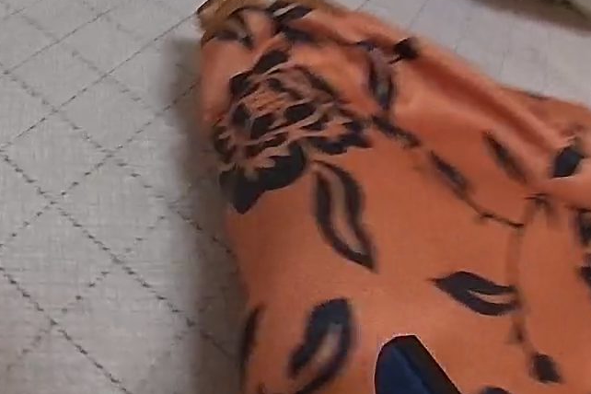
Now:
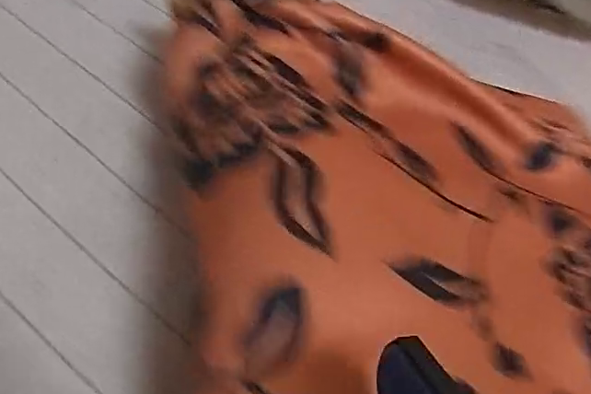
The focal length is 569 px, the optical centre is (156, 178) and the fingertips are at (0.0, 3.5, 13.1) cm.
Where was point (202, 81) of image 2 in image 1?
[236, 95]
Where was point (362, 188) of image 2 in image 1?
[400, 201]
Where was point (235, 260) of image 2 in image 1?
[280, 278]
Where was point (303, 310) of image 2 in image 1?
[350, 326]
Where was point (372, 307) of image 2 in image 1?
[415, 320]
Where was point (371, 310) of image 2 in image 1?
[415, 324]
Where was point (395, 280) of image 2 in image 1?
[435, 293]
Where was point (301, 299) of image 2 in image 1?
[347, 315]
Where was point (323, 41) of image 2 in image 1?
[354, 52]
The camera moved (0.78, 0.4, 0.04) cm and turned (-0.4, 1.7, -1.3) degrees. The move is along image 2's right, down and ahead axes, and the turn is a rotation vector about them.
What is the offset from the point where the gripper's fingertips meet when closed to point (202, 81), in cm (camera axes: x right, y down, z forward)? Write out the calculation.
Match in image 1: (236, 95)
Lens distortion: too large to triangulate
Depth by eye ≈ 22.5 cm
Right of the camera = (x - centre x) · depth / focal length = (202 - 156) · 22.5 / 569 = 1.8 cm
Down from the camera = (y - centre y) · depth / focal length = (81 - 178) · 22.5 / 569 = -3.8 cm
Offset = (right, down, depth) - fingertips = (1.8, -3.8, 22.5) - (0.0, 3.5, 13.1) = (1.8, -7.3, 9.4) cm
Is that point where the fingertips would close? no
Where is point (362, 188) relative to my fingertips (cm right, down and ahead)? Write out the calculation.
Match in image 1: (400, 201)
Lens distortion: too large to triangulate
Depth by eye ≈ 18.1 cm
Right of the camera ≈ 6.9 cm
Down from the camera ≈ 0.3 cm
Offset = (right, down, depth) - fingertips = (6.9, 0.3, 18.1) - (0.0, 3.5, 13.1) = (6.9, -3.2, 5.0) cm
Is that point where the fingertips would close? no
